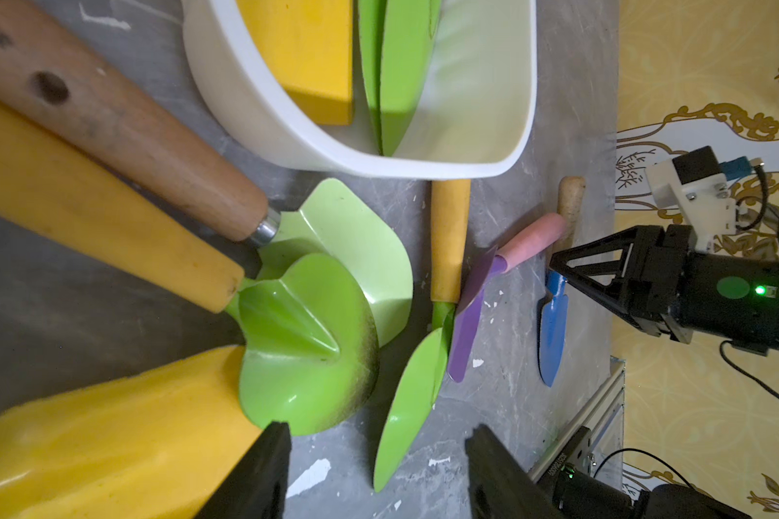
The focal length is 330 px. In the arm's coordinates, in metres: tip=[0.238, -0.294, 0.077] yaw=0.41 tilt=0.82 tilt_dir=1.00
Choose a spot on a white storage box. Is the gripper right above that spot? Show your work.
White storage box: at (465, 139)
Spot straight below the gripper: (295, 389)
Error right in the image ≈ 0.104 m
Error up in the image ≈ 0.109 m
Image right, in the arm's axes = (cos(yaw), sin(yaw)) = (cos(0.41), sin(0.41)) = (0.917, 0.399)
Image up, in the arm's axes = (-sin(yaw), cos(yaw)) = (-0.399, 0.917)
Move = error right × image right + error up × image up = 0.104 × (0.917, 0.399) + 0.109 × (-0.399, 0.917) = (0.052, 0.141) m
Target = tip + move = (0.238, -0.294) + (0.052, 0.141) = (0.290, -0.153) m
Length of the move = √(0.052² + 0.141²) = 0.150 m
Lined up (within 0.02 m)? 0.150 ≥ 0.02, so no
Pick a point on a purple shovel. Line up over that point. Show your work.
Purple shovel: at (546, 230)
Spot straight below the gripper: (295, 389)
Error right in the image ≈ 0.251 m
Error up in the image ≈ 0.063 m
Image right, in the arm's axes = (cos(yaw), sin(yaw)) = (cos(0.41), sin(0.41)) = (0.917, 0.399)
Image up, in the arm's axes = (-sin(yaw), cos(yaw)) = (-0.399, 0.917)
Move = error right × image right + error up × image up = 0.251 × (0.917, 0.399) + 0.063 × (-0.399, 0.917) = (0.205, 0.158) m
Target = tip + move = (0.238, -0.294) + (0.205, 0.158) = (0.443, -0.136) m
Length of the move = √(0.205² + 0.158²) = 0.259 m
Lined up to begin with (within 0.02 m)? 0.259 ≥ 0.02, so no
